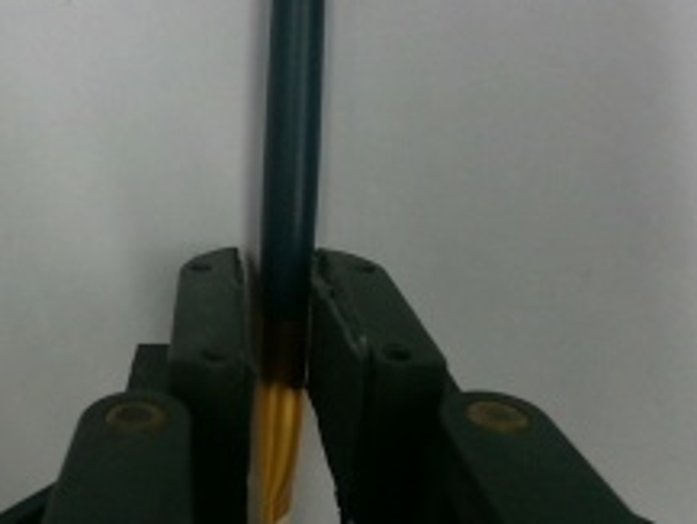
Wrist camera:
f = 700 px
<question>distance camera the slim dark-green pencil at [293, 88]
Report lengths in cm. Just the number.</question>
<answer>9.4</answer>
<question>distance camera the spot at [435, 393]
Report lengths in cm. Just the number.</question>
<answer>7.4</answer>
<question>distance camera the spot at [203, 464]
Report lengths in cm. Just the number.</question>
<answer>7.0</answer>
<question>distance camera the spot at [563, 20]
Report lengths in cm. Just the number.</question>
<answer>10.8</answer>
